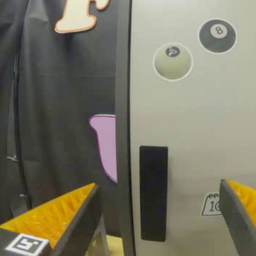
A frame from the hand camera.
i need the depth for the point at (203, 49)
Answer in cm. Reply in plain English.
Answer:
The camera sees the point at (203, 49) at a depth of 20.7 cm.
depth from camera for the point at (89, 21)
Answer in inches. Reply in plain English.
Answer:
The camera is separated from the point at (89, 21) by 30.0 in.
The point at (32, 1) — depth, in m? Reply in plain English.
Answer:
The range from the camera to the point at (32, 1) is 0.834 m.
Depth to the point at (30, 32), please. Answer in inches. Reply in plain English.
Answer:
The z-distance from the camera to the point at (30, 32) is 32.3 in.
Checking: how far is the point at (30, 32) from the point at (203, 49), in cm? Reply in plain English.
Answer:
The 3D distance between the point at (30, 32) and the point at (203, 49) comes to 84.7 cm.
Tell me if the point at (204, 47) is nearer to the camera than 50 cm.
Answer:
yes
